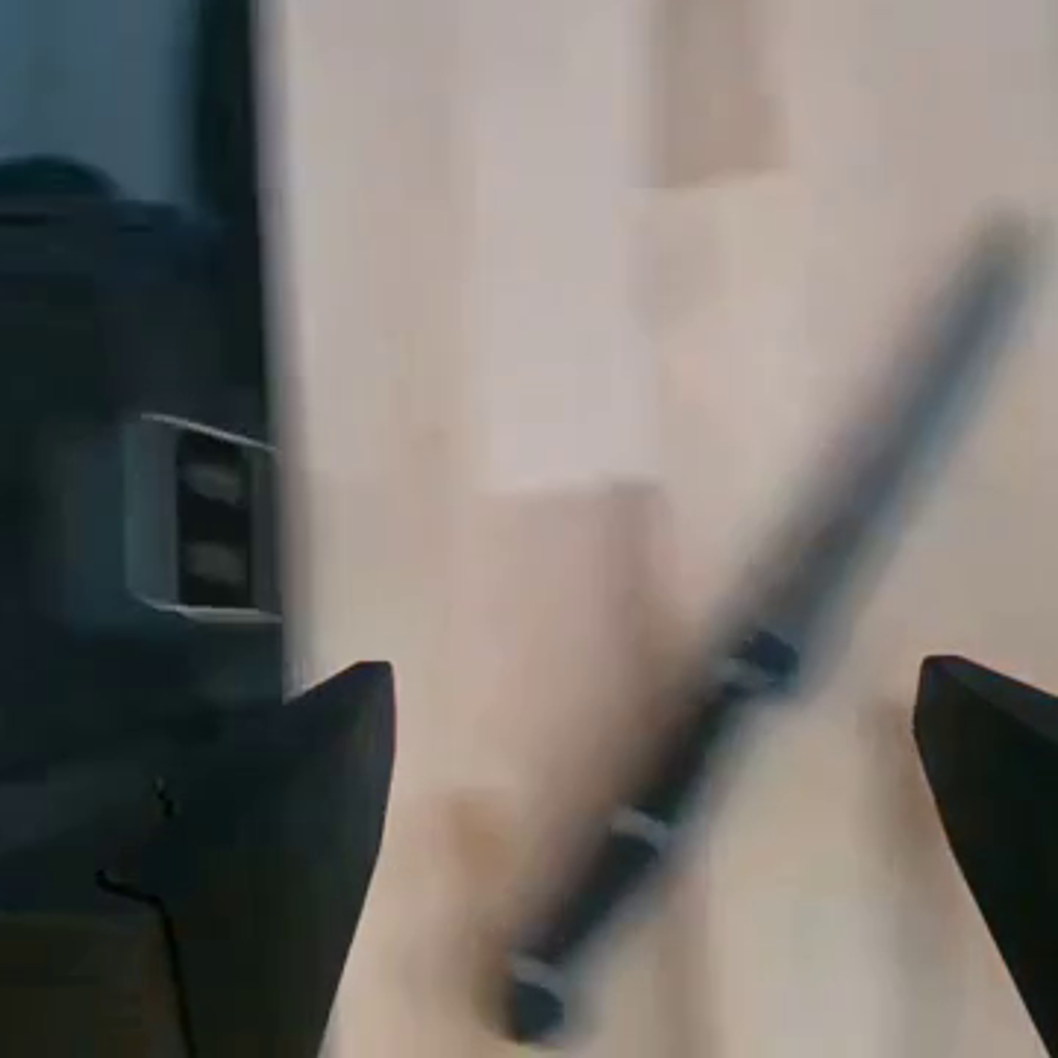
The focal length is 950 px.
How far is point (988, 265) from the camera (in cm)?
21.0
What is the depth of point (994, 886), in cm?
9.1
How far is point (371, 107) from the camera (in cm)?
25.2
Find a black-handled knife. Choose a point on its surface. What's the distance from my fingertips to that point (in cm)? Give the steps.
Where the fingertips would meet: pixel (677, 690), depth ≈ 10.9 cm
Black-handled knife: pixel (771, 650), depth ≈ 20.7 cm
Forward = object depth − fingertip depth = 20.7 − 10.9 = 9.8 cm
Right of the fingertips ≈ 3.0 cm
Down from the fingertips ≈ 0.8 cm
Straight-line distance = √(forward² + right² + down²) = √(9.8² + 3.0² + 0.8²) = 10.3 cm
